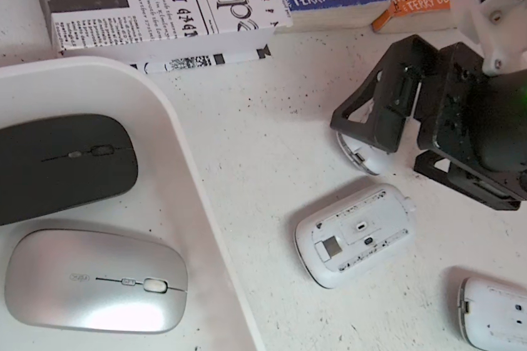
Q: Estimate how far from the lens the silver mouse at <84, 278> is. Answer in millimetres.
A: Around 253 millimetres.
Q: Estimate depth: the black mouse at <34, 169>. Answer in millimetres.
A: I'd say 266 millimetres.
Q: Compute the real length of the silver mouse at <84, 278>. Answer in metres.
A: It measures roughly 0.109 metres.
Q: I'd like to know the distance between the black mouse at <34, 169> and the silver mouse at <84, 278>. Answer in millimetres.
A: About 74 millimetres apart.
